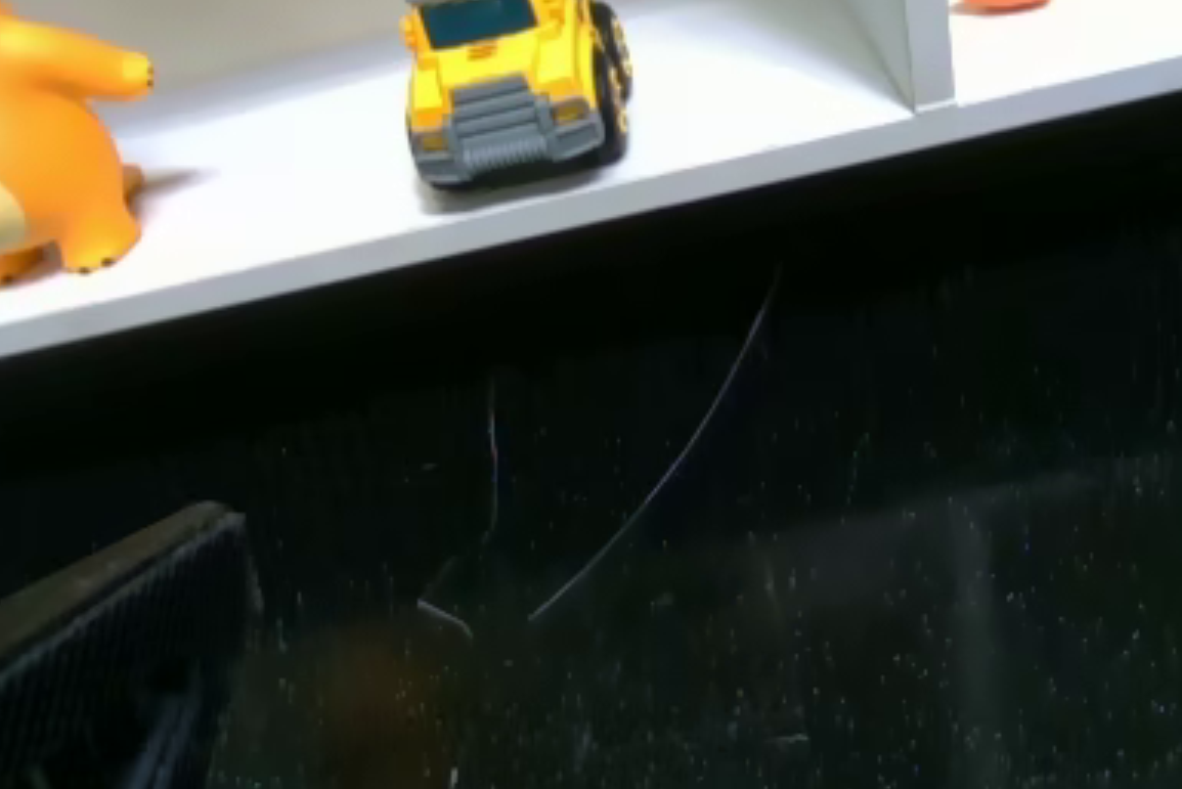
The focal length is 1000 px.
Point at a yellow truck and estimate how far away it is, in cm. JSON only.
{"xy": [511, 41], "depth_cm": 28.9}
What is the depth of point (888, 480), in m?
0.304
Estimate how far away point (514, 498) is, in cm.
33.3
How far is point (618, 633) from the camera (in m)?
0.278
